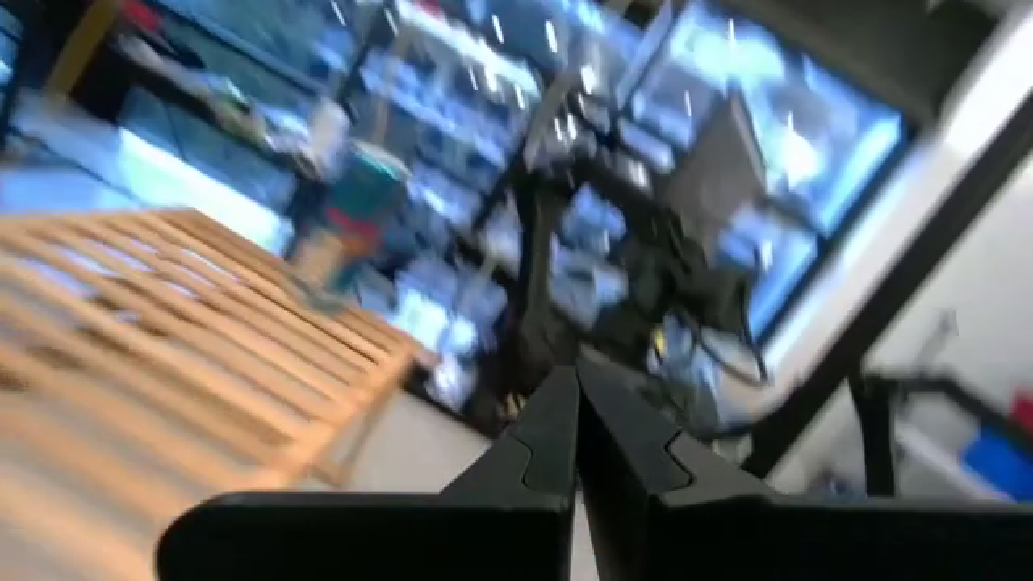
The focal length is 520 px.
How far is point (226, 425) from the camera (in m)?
0.265
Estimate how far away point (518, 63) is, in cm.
315.6
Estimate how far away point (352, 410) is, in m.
0.334
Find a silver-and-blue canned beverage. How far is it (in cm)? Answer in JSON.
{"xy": [339, 239], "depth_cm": 40.5}
